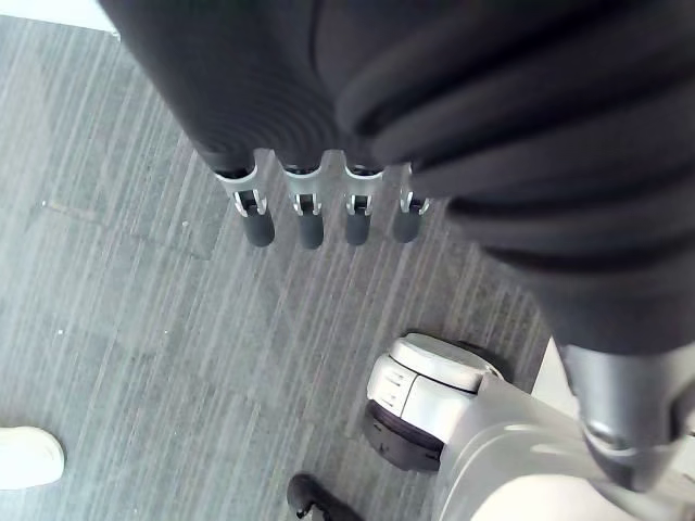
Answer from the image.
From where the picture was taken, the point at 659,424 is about 96 mm away.
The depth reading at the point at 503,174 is 59 mm.
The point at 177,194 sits 618 mm from the camera.
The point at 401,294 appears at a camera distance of 574 mm.
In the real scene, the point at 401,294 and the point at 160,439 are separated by 540 mm, point to point.
